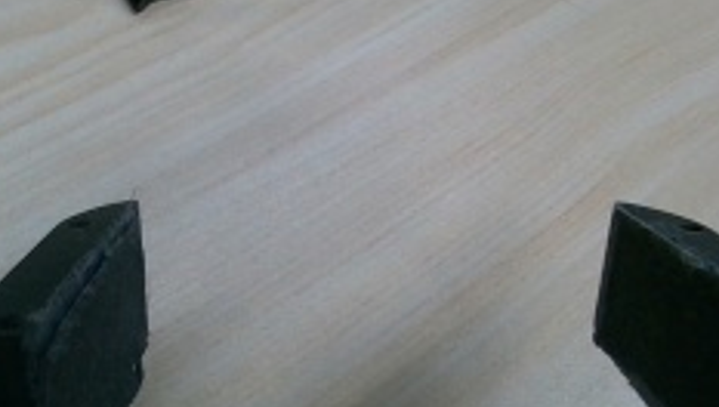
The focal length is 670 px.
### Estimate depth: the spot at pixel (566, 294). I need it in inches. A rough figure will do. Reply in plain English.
In this image, the depth of the spot at pixel (566, 294) is roughly 6 inches.

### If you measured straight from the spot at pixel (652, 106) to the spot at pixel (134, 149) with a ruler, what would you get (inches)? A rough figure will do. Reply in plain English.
The actual distance between the spot at pixel (652, 106) and the spot at pixel (134, 149) is close to 5 inches.

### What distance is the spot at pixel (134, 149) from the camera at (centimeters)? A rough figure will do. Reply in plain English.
In camera coordinates, the spot at pixel (134, 149) has a depth of 13 centimeters.

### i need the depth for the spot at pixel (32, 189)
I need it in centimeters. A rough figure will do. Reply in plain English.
From where the picture was taken, the spot at pixel (32, 189) is about 12 centimeters away.

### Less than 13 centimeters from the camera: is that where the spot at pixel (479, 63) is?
No.

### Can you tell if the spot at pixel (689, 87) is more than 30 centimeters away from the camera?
No.

